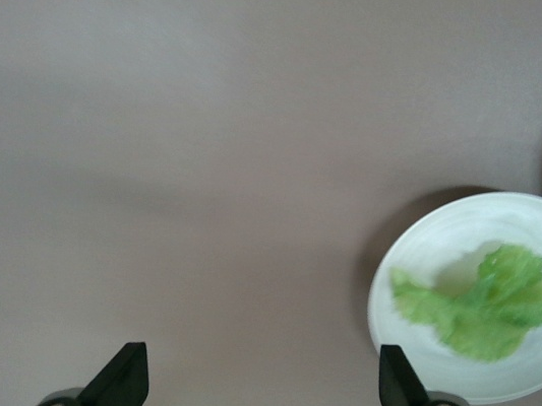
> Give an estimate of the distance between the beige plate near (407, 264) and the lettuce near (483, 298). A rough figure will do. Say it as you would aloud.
nine centimetres
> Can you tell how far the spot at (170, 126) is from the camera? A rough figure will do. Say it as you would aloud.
thirty-nine centimetres
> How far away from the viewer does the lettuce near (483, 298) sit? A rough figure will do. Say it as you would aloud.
thirty-eight centimetres
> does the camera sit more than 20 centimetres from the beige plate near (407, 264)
yes
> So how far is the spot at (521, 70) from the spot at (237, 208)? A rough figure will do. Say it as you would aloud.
twenty-nine centimetres
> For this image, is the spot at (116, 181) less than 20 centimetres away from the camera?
no
